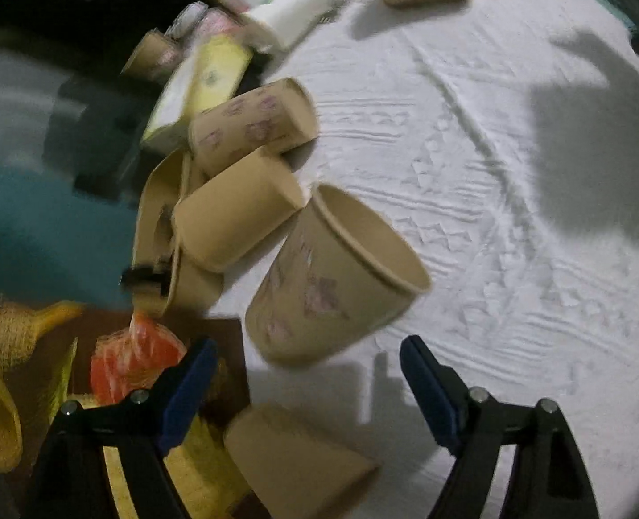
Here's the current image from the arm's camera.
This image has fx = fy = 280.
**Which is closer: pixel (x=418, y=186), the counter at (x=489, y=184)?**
the counter at (x=489, y=184)

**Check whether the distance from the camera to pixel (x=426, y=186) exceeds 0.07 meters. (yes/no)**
yes

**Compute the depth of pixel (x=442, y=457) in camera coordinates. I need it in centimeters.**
12.1 centimeters

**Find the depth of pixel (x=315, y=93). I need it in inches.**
8.7 inches

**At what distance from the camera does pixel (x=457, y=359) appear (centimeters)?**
13.2 centimeters

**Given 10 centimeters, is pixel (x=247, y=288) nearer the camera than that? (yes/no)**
no

